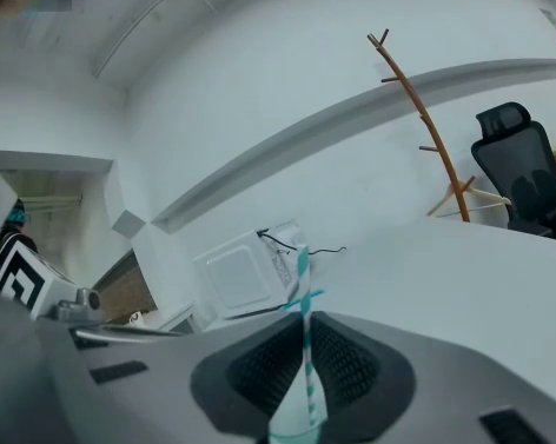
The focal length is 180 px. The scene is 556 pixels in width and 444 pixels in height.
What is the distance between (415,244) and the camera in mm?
497

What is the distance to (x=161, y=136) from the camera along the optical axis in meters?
1.264

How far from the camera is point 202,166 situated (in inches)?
44.43

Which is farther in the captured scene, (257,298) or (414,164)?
(414,164)

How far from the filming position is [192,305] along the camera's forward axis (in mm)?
1170

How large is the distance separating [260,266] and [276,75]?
108.1cm

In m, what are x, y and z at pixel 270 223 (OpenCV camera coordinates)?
(-0.050, 0.007, 1.145)

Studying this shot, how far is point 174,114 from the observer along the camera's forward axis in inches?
47.27

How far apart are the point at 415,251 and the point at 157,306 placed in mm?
1977

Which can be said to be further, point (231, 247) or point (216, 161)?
point (216, 161)

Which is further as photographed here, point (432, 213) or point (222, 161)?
point (222, 161)

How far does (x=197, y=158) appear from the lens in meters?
1.139

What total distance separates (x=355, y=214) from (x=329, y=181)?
246 mm

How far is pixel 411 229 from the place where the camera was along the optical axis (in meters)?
0.666

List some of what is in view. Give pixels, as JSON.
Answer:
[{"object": "straw", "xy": [303, 289]}]

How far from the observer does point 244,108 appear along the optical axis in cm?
99.1

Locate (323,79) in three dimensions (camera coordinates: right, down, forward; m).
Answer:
(0.227, -0.799, 0.815)

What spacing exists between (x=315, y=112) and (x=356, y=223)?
66.2cm
